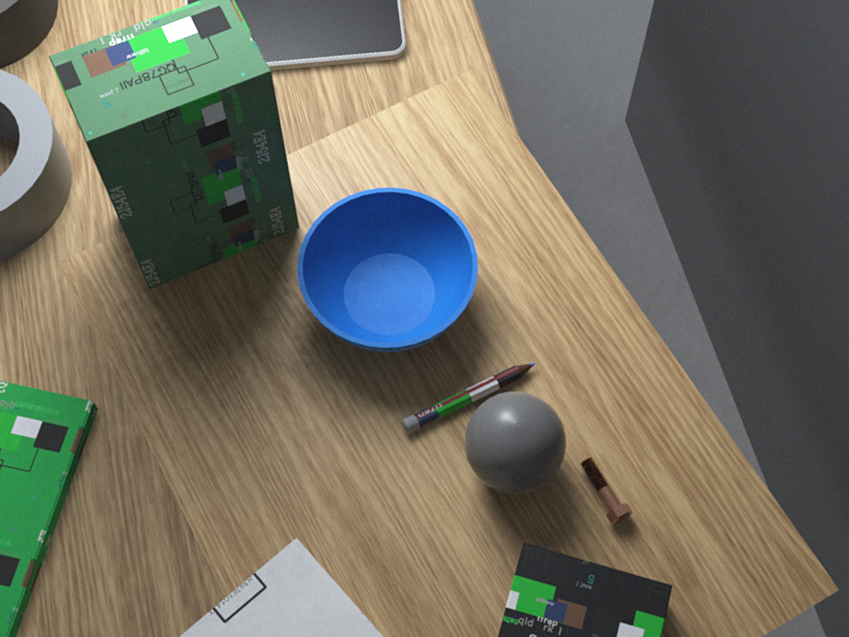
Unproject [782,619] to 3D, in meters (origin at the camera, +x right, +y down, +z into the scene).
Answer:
(0.195, 0.165, 0.707)

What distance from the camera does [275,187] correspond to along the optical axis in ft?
2.489

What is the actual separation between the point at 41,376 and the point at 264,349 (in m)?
0.133

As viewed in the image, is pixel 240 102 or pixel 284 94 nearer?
pixel 240 102

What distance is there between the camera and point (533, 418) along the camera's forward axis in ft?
2.290

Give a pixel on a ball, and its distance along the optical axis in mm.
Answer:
(515, 442), 693 mm

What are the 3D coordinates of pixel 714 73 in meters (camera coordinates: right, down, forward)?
(0.321, -0.271, 1.429)

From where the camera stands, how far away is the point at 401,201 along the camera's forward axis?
0.781m

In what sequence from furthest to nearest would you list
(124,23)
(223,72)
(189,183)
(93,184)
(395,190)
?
(124,23) > (93,184) > (395,190) > (189,183) > (223,72)

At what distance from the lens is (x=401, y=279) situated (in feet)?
2.599

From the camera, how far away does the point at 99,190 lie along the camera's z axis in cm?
82.5

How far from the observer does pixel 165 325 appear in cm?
78.3

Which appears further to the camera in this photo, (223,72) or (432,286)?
(432,286)

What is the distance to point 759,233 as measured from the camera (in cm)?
140.9

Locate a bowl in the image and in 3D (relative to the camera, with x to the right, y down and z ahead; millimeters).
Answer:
(388, 269), at (-22, -30, 795)

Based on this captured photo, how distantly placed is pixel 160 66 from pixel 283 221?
156 mm

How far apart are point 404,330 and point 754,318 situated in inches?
31.79

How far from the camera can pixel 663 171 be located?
5.533 feet

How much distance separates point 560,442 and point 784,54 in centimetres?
68.1
